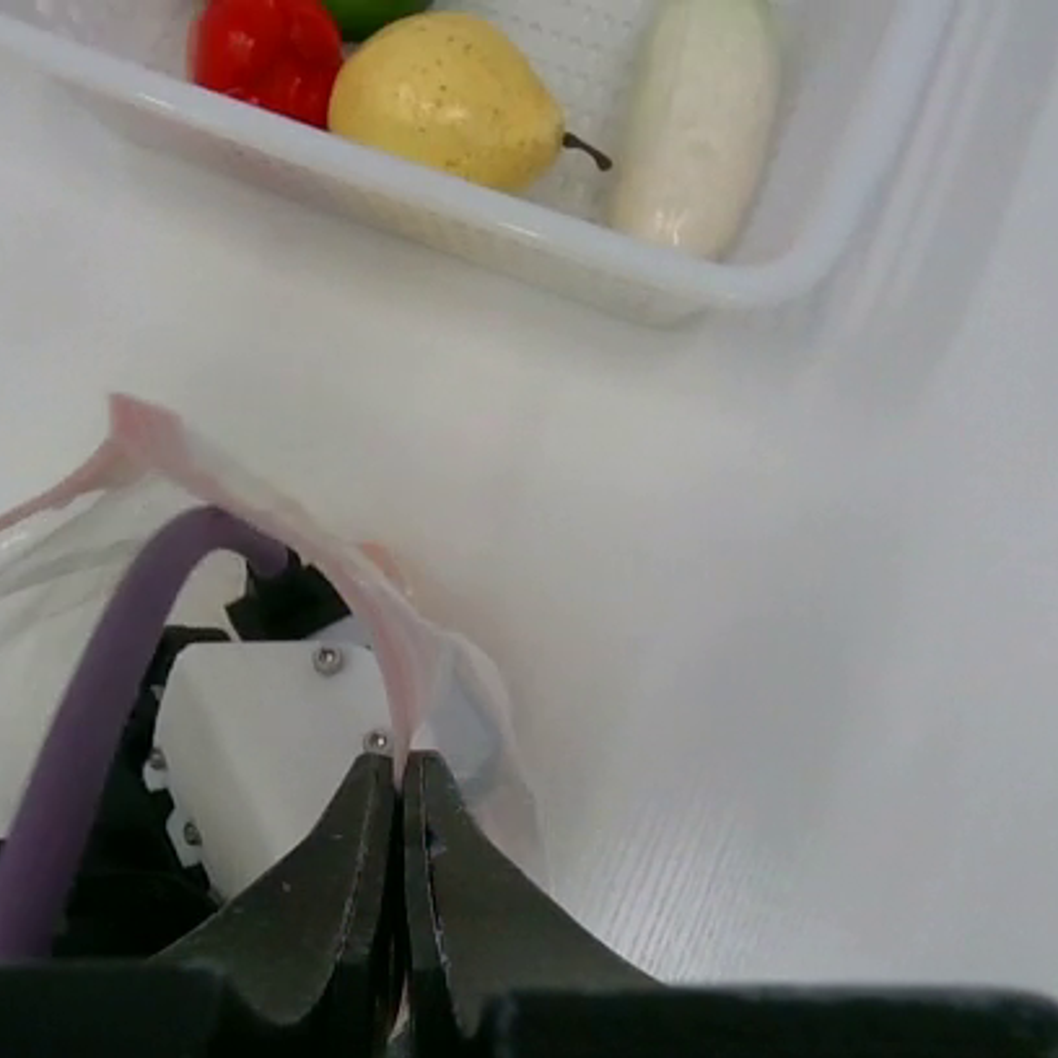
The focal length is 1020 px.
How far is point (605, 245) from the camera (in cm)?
32.3
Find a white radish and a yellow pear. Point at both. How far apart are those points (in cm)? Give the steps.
White radish: at (693, 154), depth ≈ 37.6 cm
Yellow pear: at (439, 92), depth ≈ 36.0 cm
Difference across the image ≈ 9.6 cm
Depth difference = 37.6 − 36.0 = 1.6 cm
Straight-line distance = √(difference across the image² + depth difference²) = √(9.6² + 1.6²) = 9.7 cm
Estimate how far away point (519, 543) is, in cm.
41.2
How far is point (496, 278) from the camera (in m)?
0.43
